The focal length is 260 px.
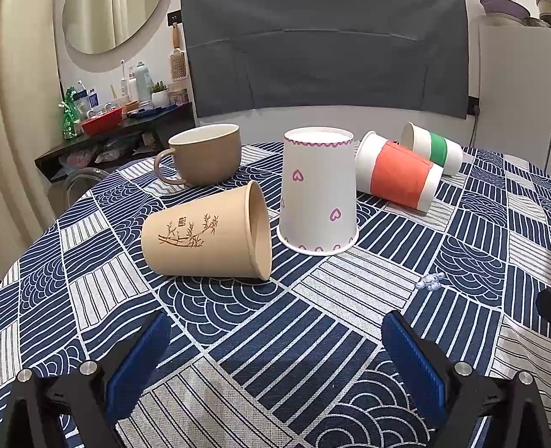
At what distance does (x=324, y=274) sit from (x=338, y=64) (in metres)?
0.912

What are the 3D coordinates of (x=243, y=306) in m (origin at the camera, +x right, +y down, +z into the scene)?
(-0.022, 0.056, 0.172)

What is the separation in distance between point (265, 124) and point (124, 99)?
2.014 feet

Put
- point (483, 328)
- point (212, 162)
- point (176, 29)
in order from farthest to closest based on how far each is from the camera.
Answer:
1. point (176, 29)
2. point (212, 162)
3. point (483, 328)

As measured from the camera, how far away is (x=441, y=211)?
25.8cm

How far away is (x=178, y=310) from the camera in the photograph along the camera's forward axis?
0.561ft

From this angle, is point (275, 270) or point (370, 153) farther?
point (370, 153)

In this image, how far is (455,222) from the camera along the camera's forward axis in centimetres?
23.9

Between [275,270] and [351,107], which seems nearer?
[275,270]

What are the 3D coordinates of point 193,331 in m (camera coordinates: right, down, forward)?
(-0.054, 0.070, 0.155)

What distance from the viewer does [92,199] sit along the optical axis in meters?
0.365

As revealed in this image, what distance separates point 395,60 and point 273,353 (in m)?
1.065

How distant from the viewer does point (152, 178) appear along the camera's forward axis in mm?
397

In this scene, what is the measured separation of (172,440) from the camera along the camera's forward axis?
0.092 m

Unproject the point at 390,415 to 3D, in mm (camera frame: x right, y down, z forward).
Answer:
(60, 97, 99)

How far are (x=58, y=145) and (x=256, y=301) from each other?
119.0cm

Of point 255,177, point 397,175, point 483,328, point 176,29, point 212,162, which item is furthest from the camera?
point 176,29

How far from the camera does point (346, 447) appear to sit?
3.46 inches

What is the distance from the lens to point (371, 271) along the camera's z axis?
0.629ft

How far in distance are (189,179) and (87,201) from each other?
0.672ft

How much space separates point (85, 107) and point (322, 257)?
119.7 cm

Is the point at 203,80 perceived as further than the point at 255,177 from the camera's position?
Yes

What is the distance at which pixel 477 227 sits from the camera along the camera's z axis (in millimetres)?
228
